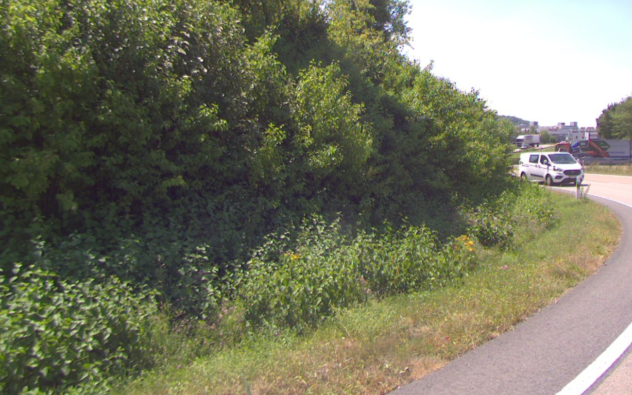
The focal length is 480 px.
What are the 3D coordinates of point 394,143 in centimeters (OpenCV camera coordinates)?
(172, -115, 1050)

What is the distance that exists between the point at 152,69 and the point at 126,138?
3.01 ft

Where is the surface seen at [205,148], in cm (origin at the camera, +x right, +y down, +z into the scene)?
(-149, -64, 654)

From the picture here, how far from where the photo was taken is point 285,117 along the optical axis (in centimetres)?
831

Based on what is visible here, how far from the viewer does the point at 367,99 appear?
11224 millimetres

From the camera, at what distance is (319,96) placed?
8.75 m

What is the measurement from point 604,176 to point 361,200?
97.9 feet

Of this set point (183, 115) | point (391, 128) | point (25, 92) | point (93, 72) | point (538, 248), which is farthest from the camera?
point (391, 128)

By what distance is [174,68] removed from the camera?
6.89 metres

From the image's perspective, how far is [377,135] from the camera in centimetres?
1033

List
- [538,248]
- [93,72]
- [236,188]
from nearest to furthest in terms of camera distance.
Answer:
[93,72] < [236,188] < [538,248]

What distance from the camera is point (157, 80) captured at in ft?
20.4

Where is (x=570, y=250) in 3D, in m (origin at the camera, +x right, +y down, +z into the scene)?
(4.56, 0.91, 8.59)

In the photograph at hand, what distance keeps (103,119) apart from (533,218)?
10.5 m

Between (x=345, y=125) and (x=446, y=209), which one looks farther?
(x=446, y=209)

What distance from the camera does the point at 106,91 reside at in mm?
5619

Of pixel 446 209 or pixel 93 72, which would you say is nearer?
pixel 93 72

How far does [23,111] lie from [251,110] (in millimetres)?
3603

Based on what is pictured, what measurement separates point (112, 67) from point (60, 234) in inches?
84.1

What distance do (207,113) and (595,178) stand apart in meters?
31.4

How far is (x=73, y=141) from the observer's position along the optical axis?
533 centimetres

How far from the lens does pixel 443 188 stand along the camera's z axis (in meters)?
12.1

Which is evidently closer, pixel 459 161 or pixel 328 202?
pixel 328 202
